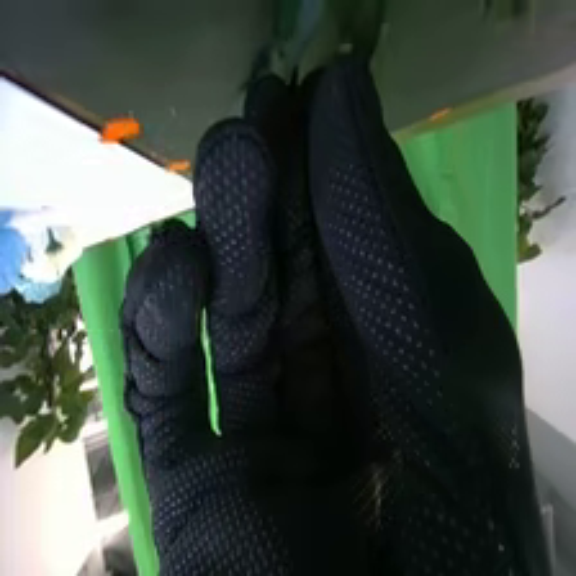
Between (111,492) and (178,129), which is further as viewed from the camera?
(111,492)

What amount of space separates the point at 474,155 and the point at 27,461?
340.6 centimetres

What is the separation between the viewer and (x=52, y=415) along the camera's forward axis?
2.43m

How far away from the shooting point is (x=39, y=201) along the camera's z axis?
0.636 ft

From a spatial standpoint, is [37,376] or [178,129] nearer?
[178,129]

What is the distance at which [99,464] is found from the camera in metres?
3.36

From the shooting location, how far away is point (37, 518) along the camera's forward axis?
2.46 m

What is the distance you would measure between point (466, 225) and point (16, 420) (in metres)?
3.21

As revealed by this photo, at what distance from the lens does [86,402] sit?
2.59 metres

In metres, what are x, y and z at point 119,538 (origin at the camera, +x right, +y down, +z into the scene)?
(-2.078, 1.726, 3.493)

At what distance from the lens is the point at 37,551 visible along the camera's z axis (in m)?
2.46

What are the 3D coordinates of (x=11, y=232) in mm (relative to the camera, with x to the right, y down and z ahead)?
(-182, -20, 188)

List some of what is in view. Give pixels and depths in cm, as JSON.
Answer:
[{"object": "blue flower", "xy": [14, 250], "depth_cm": 18.4}]

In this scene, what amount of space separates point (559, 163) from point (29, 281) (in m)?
3.21

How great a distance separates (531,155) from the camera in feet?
7.78

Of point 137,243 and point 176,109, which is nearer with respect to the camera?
point 176,109

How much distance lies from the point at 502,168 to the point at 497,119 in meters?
0.12

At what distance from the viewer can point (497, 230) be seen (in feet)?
4.32
